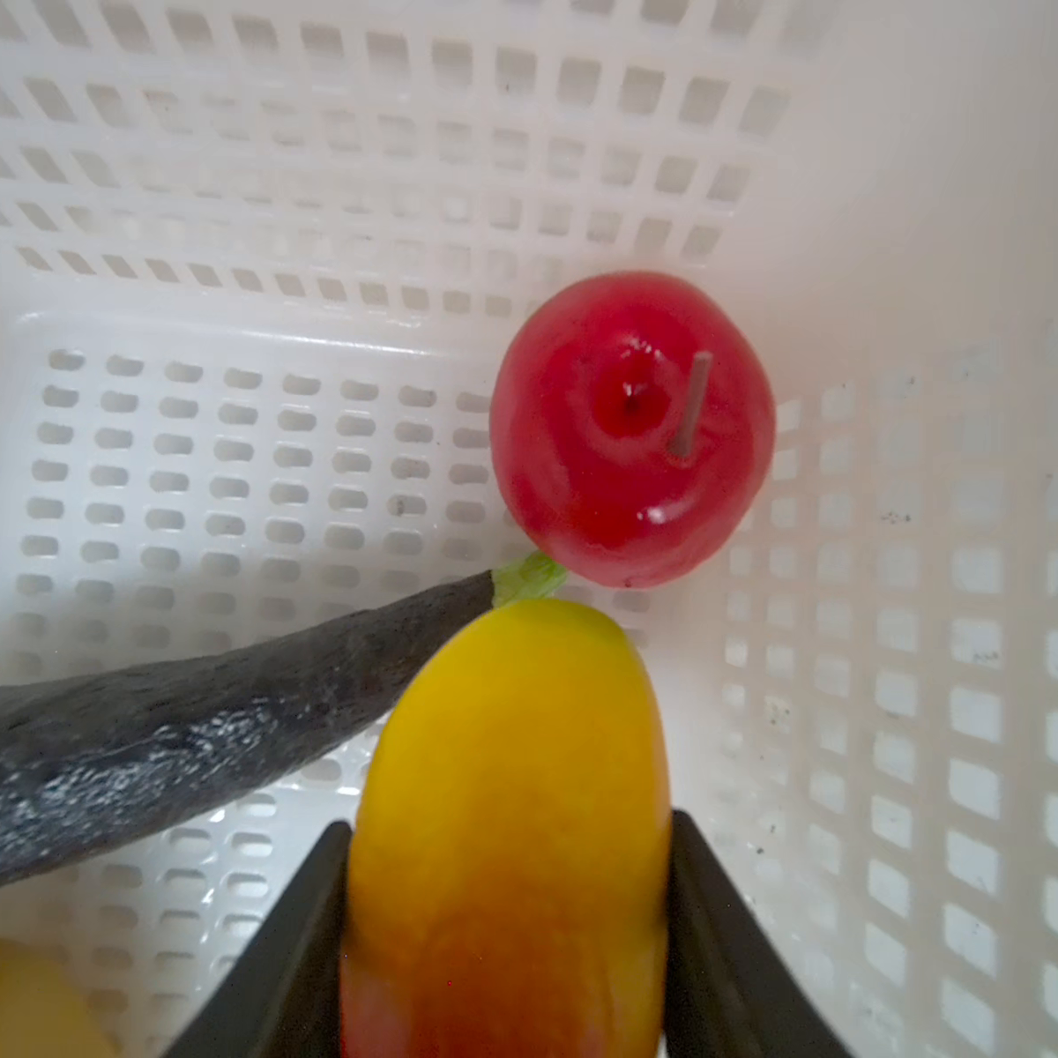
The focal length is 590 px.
[request] Estimate the red apple's real width, not how big it looks in the image.
A: 34 millimetres
B: 56 millimetres
C: 20 millimetres
[reply] B
[request] Work out how far the eggplant is from the camera's viewpoint.
A: 228 millimetres
B: 117 millimetres
[reply] B
[request] Give an estimate of the distance between the red apple @ (x=631, y=446) and the eggplant @ (x=26, y=777).
A: 93 millimetres
B: 65 millimetres
C: 133 millimetres
D: 45 millimetres
[reply] C
